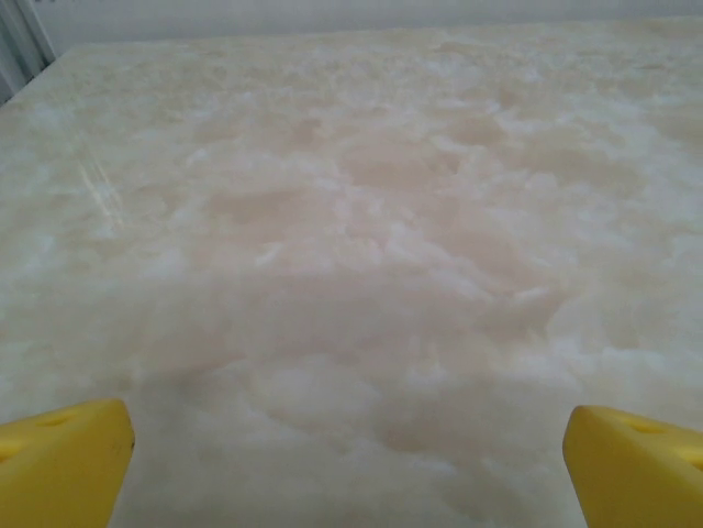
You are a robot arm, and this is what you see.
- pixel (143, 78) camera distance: 36.2cm
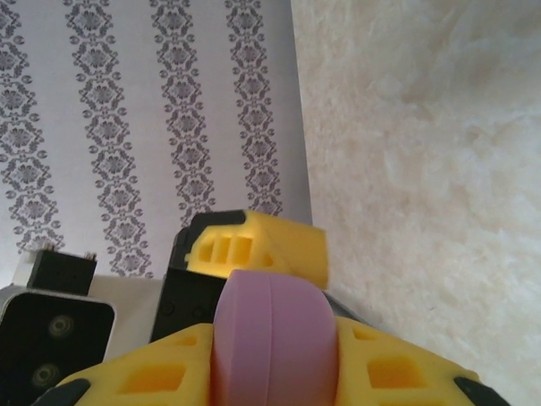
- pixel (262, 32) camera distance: 67.7cm
